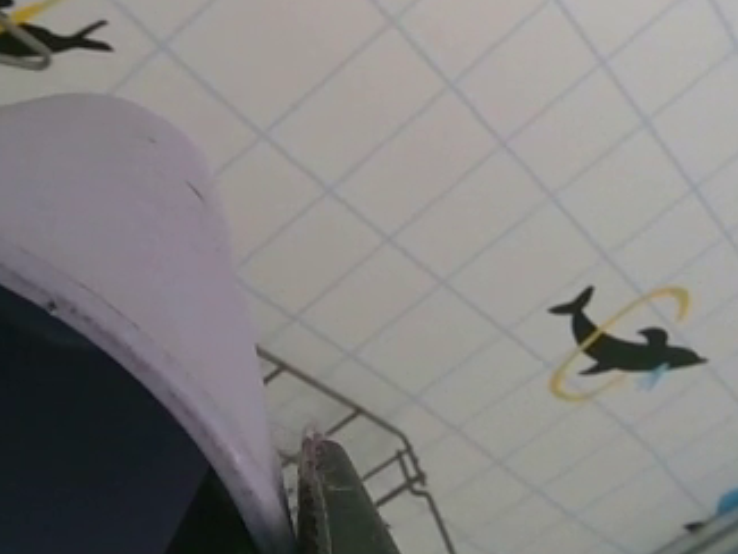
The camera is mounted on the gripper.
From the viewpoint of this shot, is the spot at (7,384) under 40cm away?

Yes

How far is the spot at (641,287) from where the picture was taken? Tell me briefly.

Relative to the camera, the spot at (641,287) sits at a depth of 68.2cm.

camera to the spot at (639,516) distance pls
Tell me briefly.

In camera coordinates, the spot at (639,516) has a depth of 92.1cm.

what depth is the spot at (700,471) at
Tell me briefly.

Relative to the camera, the spot at (700,471) sits at a depth of 89.2cm.

